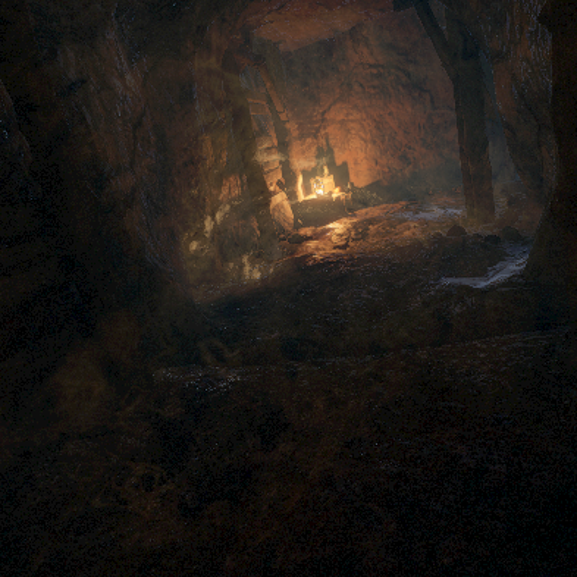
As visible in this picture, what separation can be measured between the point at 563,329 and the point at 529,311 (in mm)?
393

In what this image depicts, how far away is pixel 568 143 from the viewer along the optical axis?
10.5 ft

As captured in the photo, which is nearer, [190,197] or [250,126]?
[190,197]

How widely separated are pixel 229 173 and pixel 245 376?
251 inches

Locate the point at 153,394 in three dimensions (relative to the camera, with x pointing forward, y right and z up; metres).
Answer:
(4.55, -1.24, -0.98)

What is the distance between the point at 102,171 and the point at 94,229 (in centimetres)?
132

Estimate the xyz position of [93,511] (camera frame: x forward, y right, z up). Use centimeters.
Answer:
(337, -130, -150)

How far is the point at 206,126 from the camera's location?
8282mm

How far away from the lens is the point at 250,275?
8669 mm

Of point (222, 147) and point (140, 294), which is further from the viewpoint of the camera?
point (222, 147)

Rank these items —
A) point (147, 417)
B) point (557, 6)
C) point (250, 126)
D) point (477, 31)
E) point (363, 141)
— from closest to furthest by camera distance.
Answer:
point (557, 6)
point (147, 417)
point (477, 31)
point (250, 126)
point (363, 141)

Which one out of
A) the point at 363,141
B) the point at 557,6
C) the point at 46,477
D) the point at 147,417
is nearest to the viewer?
the point at 557,6

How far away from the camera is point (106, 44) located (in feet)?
18.7

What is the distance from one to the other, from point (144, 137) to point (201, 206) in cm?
195

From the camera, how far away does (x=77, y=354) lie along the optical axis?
4.31 meters

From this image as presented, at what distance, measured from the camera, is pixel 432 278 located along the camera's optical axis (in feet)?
20.5

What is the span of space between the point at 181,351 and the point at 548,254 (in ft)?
13.9

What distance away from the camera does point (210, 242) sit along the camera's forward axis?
8.81 m

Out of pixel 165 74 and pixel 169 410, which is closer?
pixel 169 410

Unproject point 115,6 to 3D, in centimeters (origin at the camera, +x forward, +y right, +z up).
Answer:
(554, -200, 328)

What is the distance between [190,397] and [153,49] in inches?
205

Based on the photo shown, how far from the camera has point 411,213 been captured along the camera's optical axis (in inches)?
406

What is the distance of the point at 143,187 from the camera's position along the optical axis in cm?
641
